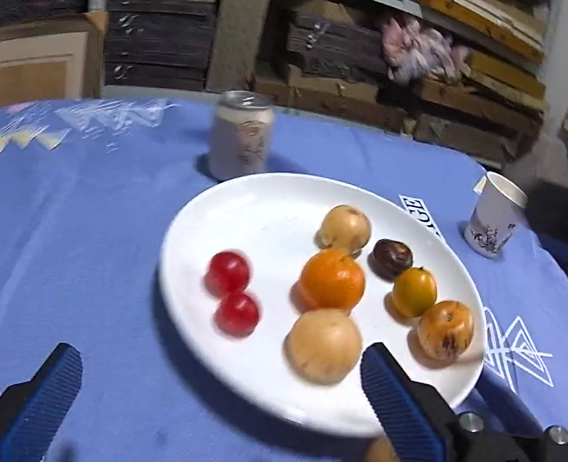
**Question:** how much further back is the point at (x=254, y=77) compared to the drink can at pixel (x=241, y=135)
In meters, please. Use a full sentence.
**Answer:** The camera's distance to the point at (x=254, y=77) is greater than its distance to the drink can at pixel (x=241, y=135) by 0.910 meters.

**Question:** What's the camera's distance to the counter at pixel (x=51, y=245)? In meters, please. Use a full sentence.
**Answer:** The counter at pixel (x=51, y=245) lies at roughly 0.247 meters from the camera.

**Question:** Please compare the point at (x=44, y=395) and the point at (x=451, y=76) and say which is nearer to the camera. Use a full sentence.
**Answer:** Between the point at (x=451, y=76) and the point at (x=44, y=395), the nearer to the camera turns out to be the point at (x=44, y=395).

**Question:** Hey, which is nearer the camera, the point at (x=126, y=114) or the point at (x=505, y=159)? Use a full sentence.
**Answer:** Checking the point at (x=126, y=114) against the point at (x=505, y=159), the one with less depth is the point at (x=126, y=114).

**Question:** What's the depth of the point at (x=20, y=191) in this frame? In meters, please. Use a full sentence.
**Answer:** The distance between the camera and the point at (x=20, y=191) comes out to 0.288 meters.

**Question:** How distant is the drink can at pixel (x=241, y=135) from the point at (x=126, y=114)? In meters, please. Use a full sentence.
**Answer:** The drink can at pixel (x=241, y=135) lies at a distance from the point at (x=126, y=114) of about 0.217 meters.

**Question:** Give the depth of the point at (x=393, y=377) relative to the camera. In meters, please. Use a full sentence.
**Answer:** The depth of the point at (x=393, y=377) is 0.092 meters.

